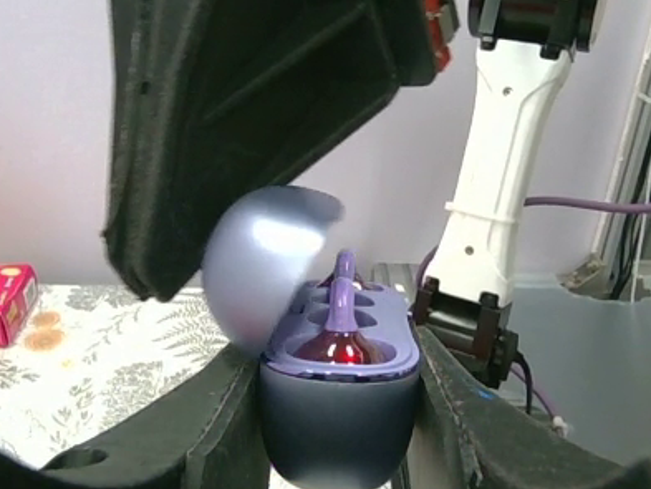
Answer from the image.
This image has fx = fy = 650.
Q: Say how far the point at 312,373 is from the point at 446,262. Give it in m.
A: around 0.402 m
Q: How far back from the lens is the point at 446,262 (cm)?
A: around 49.0 cm
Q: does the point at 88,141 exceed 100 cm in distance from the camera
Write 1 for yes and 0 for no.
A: 0
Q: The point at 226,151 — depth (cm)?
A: around 13.9 cm
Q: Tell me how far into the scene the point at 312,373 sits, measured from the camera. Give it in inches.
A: around 3.9 in
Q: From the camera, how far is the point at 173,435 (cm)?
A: around 8.4 cm
